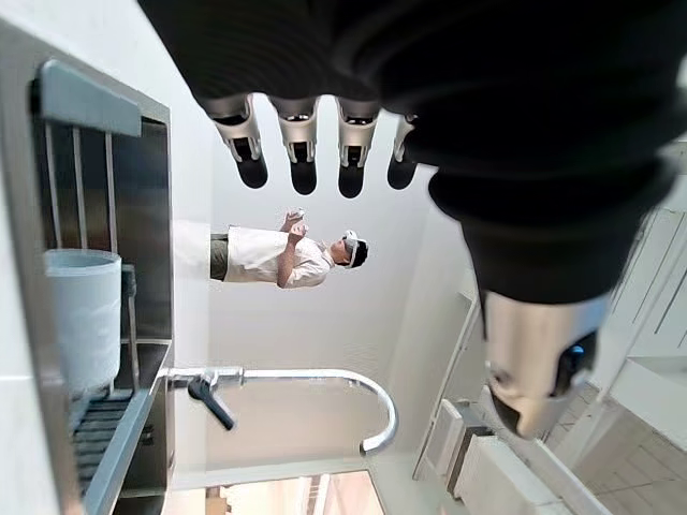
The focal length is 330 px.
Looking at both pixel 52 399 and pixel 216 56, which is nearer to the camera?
pixel 216 56

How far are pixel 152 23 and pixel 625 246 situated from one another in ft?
0.38

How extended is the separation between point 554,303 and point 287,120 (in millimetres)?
132

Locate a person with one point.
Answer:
(284, 254)

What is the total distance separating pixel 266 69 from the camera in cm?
7.7

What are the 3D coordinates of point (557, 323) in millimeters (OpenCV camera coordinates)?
(54, 12, 88)

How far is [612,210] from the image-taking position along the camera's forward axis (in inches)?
2.46

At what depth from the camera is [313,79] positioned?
0.08 m

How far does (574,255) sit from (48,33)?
0.512ft

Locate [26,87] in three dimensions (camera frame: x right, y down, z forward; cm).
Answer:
(-9.6, -5.6, 9.8)

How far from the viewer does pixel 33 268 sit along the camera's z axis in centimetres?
10.7

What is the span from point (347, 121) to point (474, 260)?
0.11 metres

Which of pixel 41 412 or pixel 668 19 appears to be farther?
pixel 41 412

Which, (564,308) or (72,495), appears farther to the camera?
(72,495)

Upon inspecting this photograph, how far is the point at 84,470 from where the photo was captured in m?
0.21

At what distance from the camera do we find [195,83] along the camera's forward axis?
0.09 meters

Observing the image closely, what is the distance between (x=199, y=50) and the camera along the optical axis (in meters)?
0.08

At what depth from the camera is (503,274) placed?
86 mm
